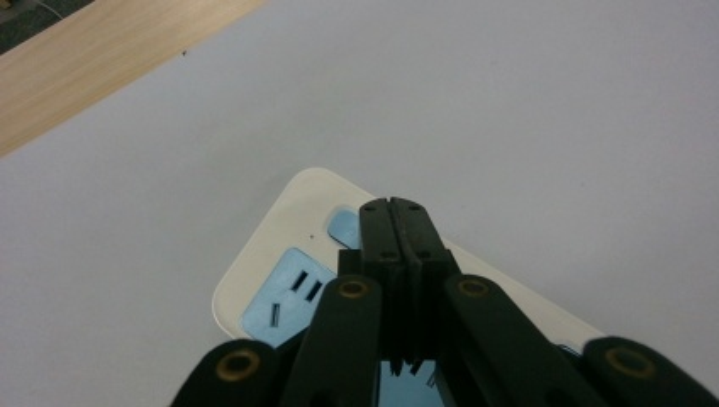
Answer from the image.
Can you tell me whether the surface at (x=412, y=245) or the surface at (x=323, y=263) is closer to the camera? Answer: The surface at (x=412, y=245)
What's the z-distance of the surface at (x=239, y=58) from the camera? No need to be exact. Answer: 20 centimetres
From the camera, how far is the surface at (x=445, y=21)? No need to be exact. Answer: 19 centimetres
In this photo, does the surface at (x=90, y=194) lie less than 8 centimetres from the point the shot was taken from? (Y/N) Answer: N
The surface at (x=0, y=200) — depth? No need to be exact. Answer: 19 centimetres
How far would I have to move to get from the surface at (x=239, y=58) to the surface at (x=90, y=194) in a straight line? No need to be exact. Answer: 10 centimetres
